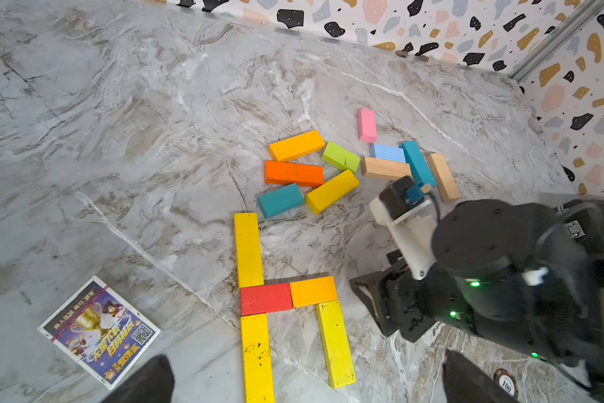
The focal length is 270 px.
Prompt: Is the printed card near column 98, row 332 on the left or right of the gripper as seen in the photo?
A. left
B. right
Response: A

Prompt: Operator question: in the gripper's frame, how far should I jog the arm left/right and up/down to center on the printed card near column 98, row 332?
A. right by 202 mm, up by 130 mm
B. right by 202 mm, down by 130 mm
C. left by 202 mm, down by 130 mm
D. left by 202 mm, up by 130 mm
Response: C

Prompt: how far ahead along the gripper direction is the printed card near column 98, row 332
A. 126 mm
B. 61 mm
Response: A

